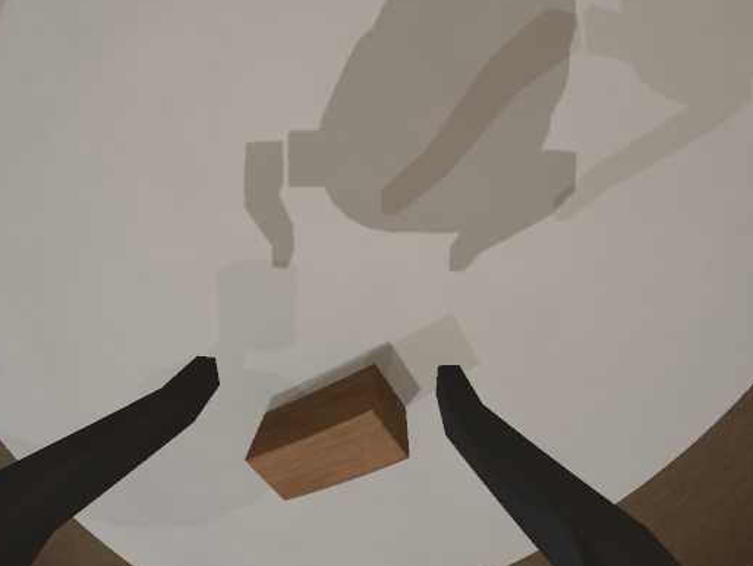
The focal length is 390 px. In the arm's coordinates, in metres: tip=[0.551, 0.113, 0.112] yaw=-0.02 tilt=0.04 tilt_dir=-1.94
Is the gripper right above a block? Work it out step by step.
Block: at (331, 436)
Where the gripper would land: (343, 303)
Error right in the image: about -0.002 m
Error up in the image: about -0.042 m
Image right, in the arm's axes = (cos(yaw), sin(yaw)) = (cos(-0.02), sin(-0.02)) = (1.000, -0.020)
Image up, in the arm's axes = (-sin(yaw), cos(yaw)) = (0.020, 1.000)
Move = error right * image right + error up * image up = -0.002 * (1.000, -0.020) + (-0.042) * (0.020, 1.000) = (-0.003, -0.042) m
New position = tip + move = (0.551, 0.113) + (-0.003, -0.042) = (0.548, 0.071) m
Distance to move = sqrt((-0.003)^2 + (-0.042)^2) = 0.042 m
Lined up (within 0.02 m)? 0.042 >= 0.02, so no
